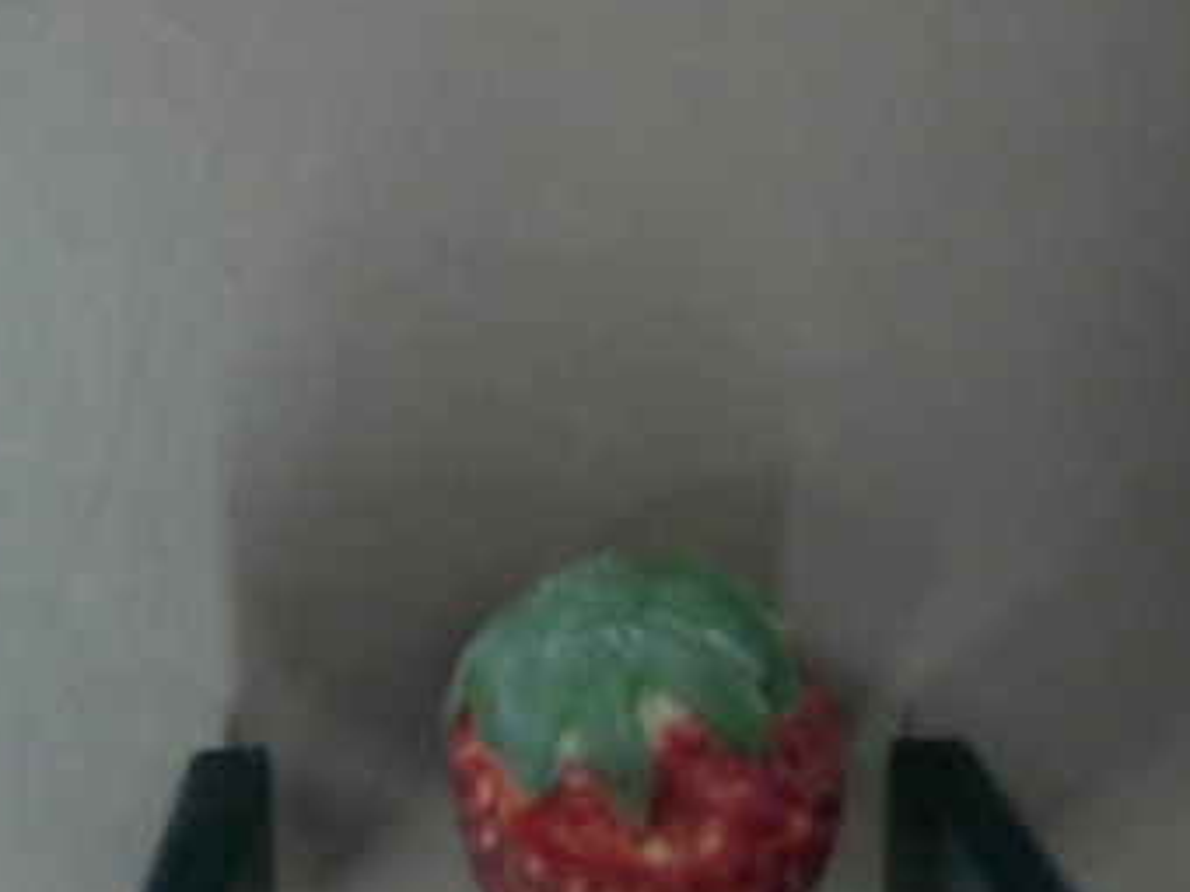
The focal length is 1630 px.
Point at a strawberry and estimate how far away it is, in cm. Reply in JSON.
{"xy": [645, 753], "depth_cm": 12.2}
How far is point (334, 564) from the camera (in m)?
0.15
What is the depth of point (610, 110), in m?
0.14
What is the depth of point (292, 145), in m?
0.14
